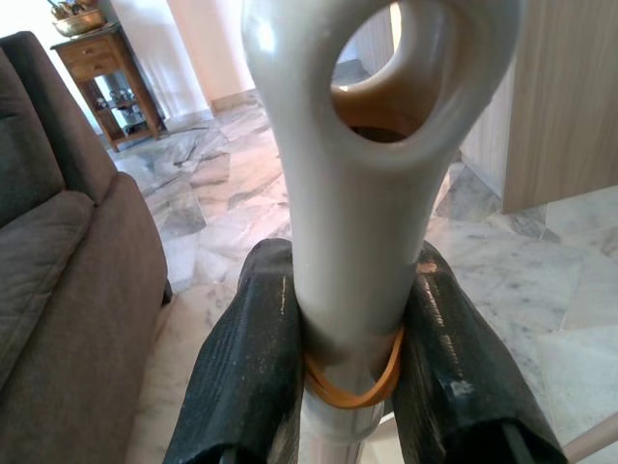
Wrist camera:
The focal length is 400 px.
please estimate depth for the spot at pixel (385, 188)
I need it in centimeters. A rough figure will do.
6
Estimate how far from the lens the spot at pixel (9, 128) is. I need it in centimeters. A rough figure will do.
82
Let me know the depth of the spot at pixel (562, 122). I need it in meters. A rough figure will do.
1.09
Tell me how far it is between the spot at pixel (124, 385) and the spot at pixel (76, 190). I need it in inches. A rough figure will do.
18
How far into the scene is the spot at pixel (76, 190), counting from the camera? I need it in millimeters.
913
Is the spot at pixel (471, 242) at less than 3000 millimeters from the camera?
yes
